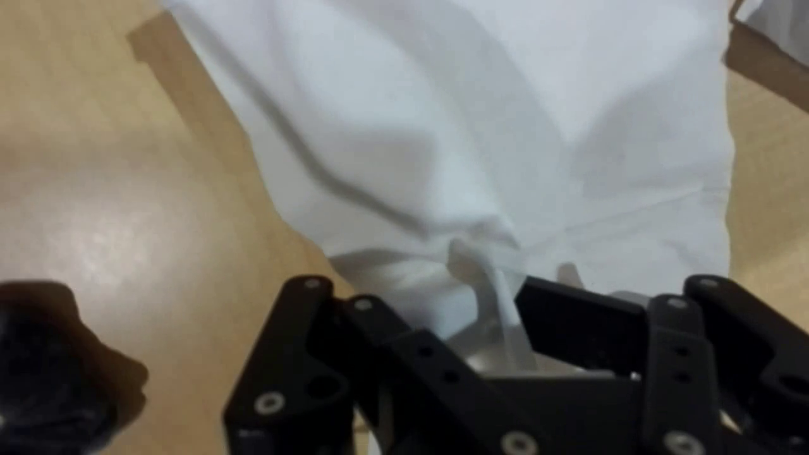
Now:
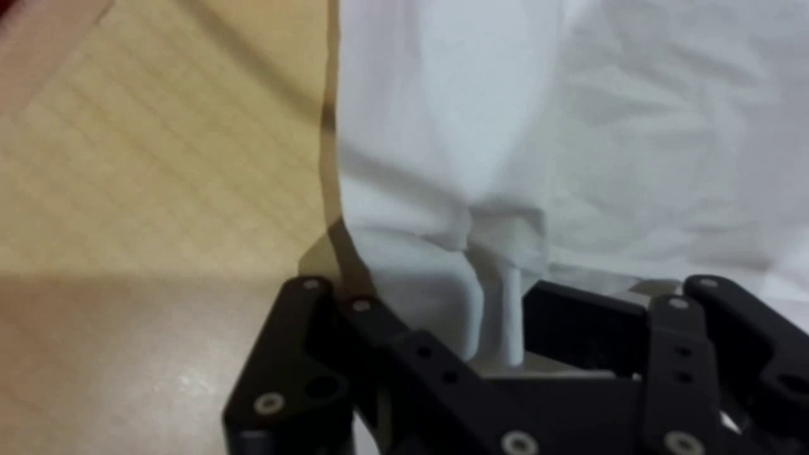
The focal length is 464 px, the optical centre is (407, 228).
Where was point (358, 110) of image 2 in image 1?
out of view
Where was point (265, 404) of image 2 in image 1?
on the gripper
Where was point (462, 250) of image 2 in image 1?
moved
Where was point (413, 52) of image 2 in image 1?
out of view
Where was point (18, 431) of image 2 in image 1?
out of view
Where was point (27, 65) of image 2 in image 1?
out of view
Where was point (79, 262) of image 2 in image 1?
out of view
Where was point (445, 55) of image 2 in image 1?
out of view
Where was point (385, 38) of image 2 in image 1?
out of view
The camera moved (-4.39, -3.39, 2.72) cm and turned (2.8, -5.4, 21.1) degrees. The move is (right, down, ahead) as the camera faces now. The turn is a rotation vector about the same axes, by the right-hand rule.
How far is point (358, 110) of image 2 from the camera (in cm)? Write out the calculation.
Match in image 1: out of view, so can't triangulate
Depth ≈ 12.8 cm
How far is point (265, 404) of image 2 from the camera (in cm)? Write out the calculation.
Match in image 1: it moves with the camera, so can't triangulate
Depth ≈ 8.6 cm
